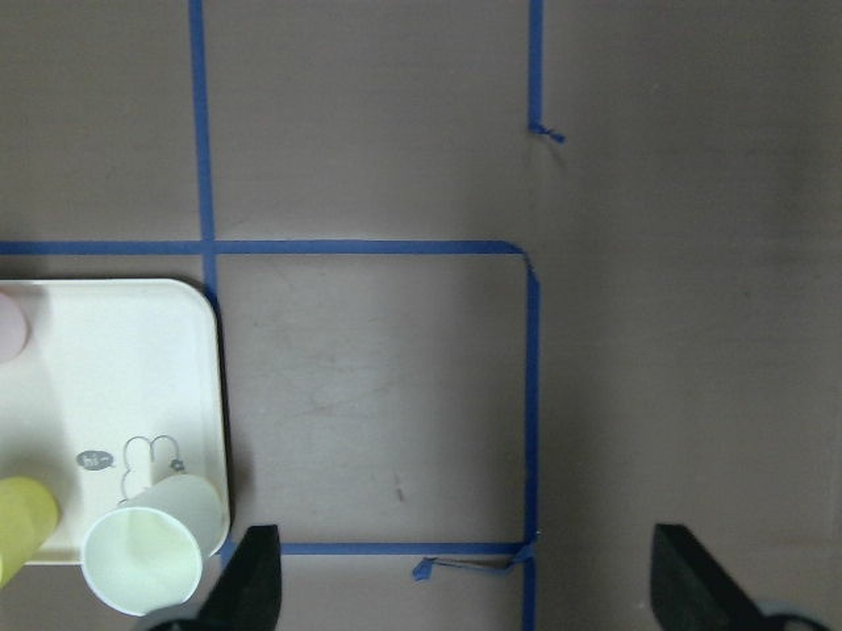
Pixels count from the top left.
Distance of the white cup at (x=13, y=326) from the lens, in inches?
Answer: 17.2
